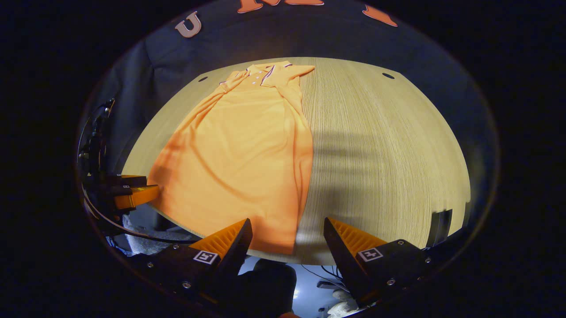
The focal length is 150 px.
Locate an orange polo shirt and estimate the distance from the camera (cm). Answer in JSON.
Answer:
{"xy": [243, 150], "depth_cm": 20.3}

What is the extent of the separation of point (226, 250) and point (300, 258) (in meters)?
0.089

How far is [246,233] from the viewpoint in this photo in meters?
0.117

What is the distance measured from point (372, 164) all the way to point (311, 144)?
9.3 cm

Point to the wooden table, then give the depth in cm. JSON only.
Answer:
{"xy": [384, 145], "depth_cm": 18.2}

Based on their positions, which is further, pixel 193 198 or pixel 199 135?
pixel 199 135

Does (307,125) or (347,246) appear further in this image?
(307,125)

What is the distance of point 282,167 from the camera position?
0.586 ft

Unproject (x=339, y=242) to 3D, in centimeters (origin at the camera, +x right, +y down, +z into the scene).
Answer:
(4.4, 7.2, 9.1)

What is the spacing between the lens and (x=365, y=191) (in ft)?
0.503

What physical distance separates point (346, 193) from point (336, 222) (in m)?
0.049

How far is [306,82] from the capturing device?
0.303m

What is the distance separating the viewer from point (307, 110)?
0.240 metres

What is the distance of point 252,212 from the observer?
0.154 meters

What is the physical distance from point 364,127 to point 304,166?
0.438 ft

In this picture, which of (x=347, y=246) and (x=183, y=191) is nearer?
(x=347, y=246)

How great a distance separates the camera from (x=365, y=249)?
7.1 centimetres

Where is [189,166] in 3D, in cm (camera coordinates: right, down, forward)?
(-15.7, 0.7, 19.9)

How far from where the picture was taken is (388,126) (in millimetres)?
201
